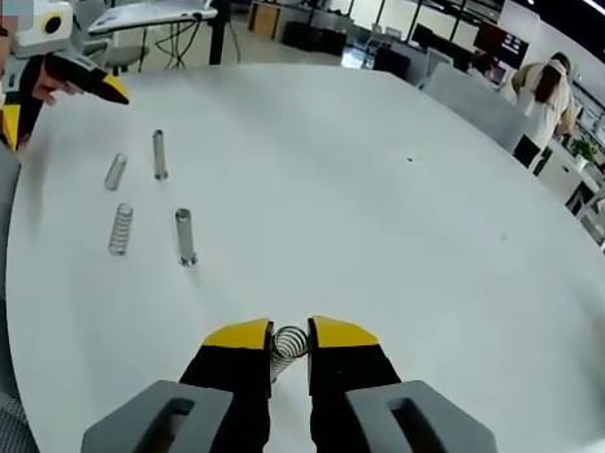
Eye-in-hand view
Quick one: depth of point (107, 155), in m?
0.279

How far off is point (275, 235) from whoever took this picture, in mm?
268

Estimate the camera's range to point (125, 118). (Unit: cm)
34.3

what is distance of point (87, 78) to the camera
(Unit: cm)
20.3

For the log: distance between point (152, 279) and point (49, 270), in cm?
10.5

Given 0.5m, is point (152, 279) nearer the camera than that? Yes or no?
yes

